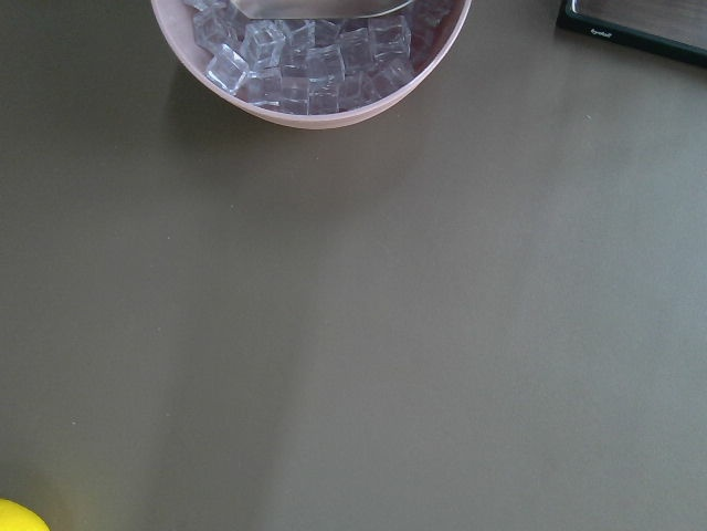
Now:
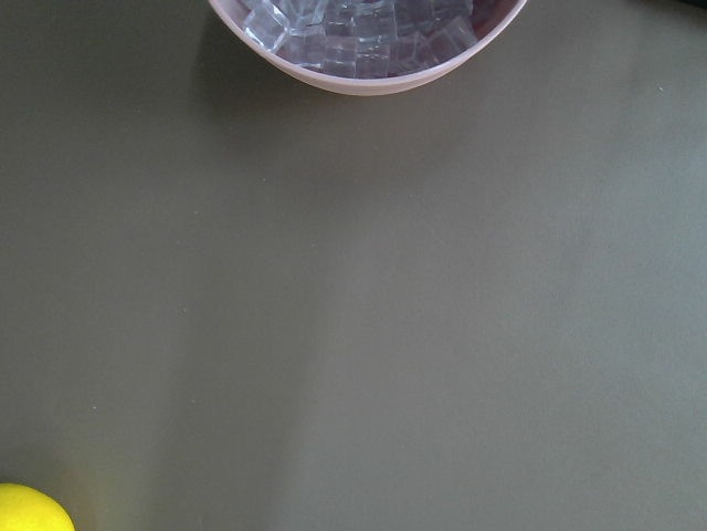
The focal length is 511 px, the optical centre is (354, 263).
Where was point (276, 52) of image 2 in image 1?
[236, 93]
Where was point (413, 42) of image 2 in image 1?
[358, 81]
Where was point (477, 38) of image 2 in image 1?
[414, 75]
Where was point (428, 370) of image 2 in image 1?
[386, 378]
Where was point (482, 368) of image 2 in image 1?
[436, 376]
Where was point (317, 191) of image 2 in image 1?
[280, 216]
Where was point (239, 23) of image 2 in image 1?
[202, 68]
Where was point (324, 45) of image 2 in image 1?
[280, 86]
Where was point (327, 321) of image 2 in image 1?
[292, 335]
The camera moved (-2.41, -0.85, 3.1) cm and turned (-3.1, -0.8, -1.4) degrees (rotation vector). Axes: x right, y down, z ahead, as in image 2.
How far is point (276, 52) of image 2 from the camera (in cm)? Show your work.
Same point in image 1: (236, 93)
Lens distortion: small
Corrected for the turn = (236, 93) rotated by (3.1, 0.8, 1.4) degrees = (246, 59)
Parallax in x = 246 - 276 = -30 px
Pixels from centre = 246 - 354 = -108 px
Depth = (focal length * move right - pixels from centre * move ahead) / parallax = (511 * (-2.41) - (-108) * 3.1) / (-30) = (-1231.51 - (-334.8)) / (-30) = -896.71 / (-30) = 29.9 cm
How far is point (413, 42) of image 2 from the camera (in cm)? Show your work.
Same point in image 1: (358, 81)
Lens distortion: small
Corrected for the turn = (358, 81) rotated by (3.1, 0.8, 1.4) degrees = (370, 49)
Parallax in x = 370 - 413 = -43 px
Pixels from centre = 370 - 354 = 16 px
Depth = (focal length * move right - pixels from centre * move ahead) / parallax = (511 * (-2.41) - 16 * 3.1) / (-43) = (-1231.51 - 49.6) / (-43) = -1281.11 / (-43) = 29.8 cm
